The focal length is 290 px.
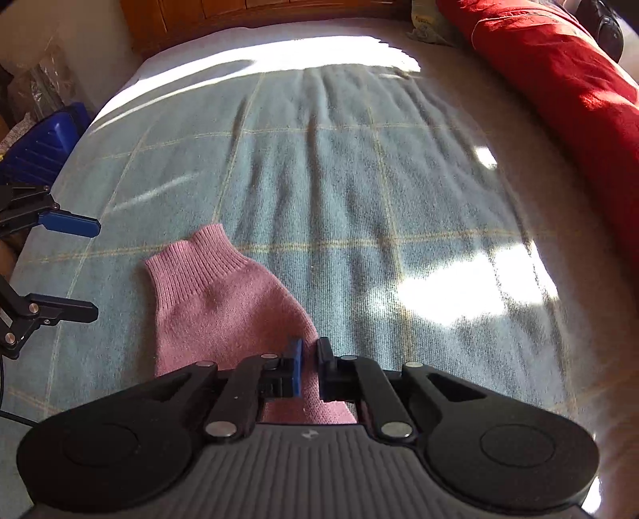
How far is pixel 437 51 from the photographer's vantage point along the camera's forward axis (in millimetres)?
441

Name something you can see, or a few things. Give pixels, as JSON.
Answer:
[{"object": "blue crate", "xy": [40, 148]}]

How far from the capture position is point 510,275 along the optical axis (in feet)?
0.651

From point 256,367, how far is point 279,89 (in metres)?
0.378

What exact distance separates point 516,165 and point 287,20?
0.711 m

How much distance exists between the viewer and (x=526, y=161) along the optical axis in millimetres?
262

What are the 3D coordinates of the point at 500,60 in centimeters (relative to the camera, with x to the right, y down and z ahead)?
(33.5, -37.4, 33.1)

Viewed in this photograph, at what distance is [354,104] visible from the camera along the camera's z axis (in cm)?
31.5

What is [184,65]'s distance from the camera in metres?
0.468

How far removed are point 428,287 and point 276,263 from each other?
0.111 m

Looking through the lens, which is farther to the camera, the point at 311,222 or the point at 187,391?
the point at 311,222

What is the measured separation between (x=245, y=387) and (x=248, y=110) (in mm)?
340

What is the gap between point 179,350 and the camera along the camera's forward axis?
0.167 meters

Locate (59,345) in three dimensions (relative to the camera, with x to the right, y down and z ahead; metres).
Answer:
(-0.222, 0.063, 0.189)

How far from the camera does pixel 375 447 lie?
54 millimetres

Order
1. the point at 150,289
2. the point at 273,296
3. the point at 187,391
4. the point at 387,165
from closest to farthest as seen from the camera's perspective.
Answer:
1. the point at 187,391
2. the point at 273,296
3. the point at 150,289
4. the point at 387,165

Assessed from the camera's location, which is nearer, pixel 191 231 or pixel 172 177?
pixel 191 231

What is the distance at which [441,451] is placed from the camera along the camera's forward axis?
0.154 feet
